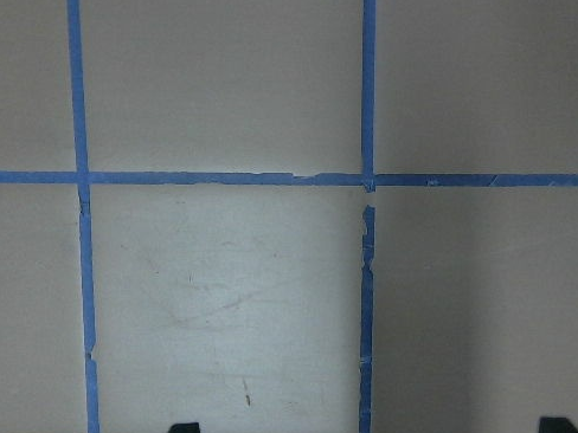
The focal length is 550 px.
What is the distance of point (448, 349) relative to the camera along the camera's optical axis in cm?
46.4

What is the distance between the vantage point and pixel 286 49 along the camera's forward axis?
1.486 ft

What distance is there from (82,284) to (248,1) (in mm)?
277

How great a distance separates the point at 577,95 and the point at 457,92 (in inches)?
3.81

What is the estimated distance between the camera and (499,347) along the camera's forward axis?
460mm

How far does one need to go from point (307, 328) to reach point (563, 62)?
12.01 inches

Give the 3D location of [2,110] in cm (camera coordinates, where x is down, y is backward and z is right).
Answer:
(-8.8, -47.8, -23.9)

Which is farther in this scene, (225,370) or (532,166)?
(225,370)

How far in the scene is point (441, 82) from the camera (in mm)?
444

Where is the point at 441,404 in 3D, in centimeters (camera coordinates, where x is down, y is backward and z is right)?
(16.5, -46.9, 13.3)

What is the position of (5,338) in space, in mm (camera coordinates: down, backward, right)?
(109, -497, -250)

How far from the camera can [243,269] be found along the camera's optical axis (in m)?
0.473

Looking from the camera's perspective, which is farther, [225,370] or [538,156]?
[225,370]

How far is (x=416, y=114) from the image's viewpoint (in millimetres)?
449

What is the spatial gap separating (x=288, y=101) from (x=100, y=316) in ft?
0.813

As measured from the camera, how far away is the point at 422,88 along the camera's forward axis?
446 millimetres

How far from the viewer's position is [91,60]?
468 millimetres

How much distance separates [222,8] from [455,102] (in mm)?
204

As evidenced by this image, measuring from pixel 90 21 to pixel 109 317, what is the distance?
0.249 meters

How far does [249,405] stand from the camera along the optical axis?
0.484 meters
